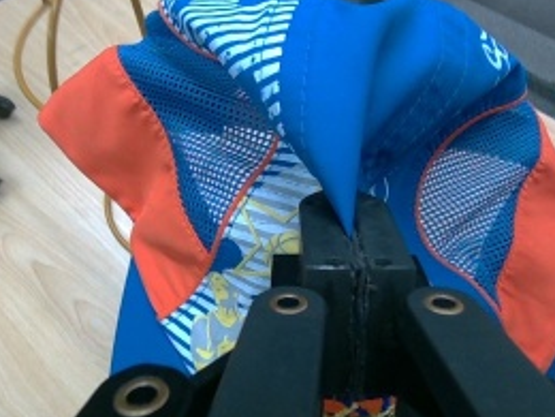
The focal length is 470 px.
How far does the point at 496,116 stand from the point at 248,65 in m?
0.069

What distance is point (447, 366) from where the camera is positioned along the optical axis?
0.057 meters

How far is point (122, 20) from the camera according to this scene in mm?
580

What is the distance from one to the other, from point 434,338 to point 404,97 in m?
0.059

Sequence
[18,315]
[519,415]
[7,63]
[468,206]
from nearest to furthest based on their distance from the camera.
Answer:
[519,415] < [468,206] < [18,315] < [7,63]

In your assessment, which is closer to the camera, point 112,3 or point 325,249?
point 325,249

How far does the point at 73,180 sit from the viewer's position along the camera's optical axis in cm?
45.1

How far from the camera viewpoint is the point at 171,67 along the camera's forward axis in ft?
0.418

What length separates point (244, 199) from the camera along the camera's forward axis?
0.128 meters

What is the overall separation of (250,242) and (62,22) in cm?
57.1

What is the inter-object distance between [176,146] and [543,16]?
1.779 m

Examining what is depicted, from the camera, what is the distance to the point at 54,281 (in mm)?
399

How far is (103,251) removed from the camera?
1.354 feet

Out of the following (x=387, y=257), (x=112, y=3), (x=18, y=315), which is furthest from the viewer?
(x=112, y=3)

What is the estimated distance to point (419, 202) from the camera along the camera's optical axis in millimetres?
127

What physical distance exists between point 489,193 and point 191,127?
8.6 cm

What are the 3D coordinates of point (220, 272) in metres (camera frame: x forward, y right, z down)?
(0.130, -0.015, 0.018)

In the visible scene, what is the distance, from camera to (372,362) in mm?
81

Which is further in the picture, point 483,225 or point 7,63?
point 7,63

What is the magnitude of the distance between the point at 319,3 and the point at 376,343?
0.081 metres

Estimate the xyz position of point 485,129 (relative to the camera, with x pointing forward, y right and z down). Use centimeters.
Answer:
(12.3, 5.7, -2.2)

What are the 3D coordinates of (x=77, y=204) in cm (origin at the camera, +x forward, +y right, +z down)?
(43.8, -18.4, -0.4)
